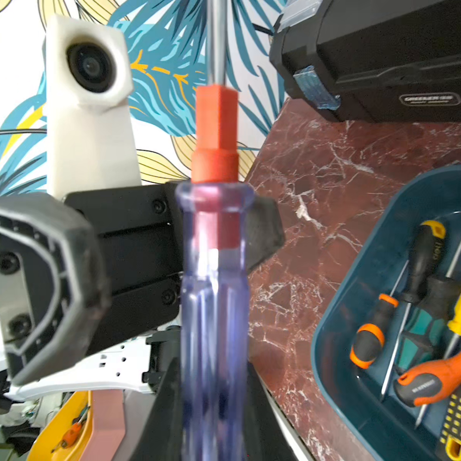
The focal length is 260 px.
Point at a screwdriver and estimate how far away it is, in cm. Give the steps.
Pixel: (426, 250)
Edge pixels: (358, 366), (442, 224)
Size in the image = √((442 - 358)² + (366 - 224)²) = 165 px
Real size ≈ 16.6 cm
Depth = focal length × real size / size in the image = 260 × 16.6 / 165 = 26.2 cm
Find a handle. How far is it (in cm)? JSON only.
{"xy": [428, 381], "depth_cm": 22.0}
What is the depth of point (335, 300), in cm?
28.5
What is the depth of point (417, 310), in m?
0.257
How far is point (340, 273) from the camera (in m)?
0.361
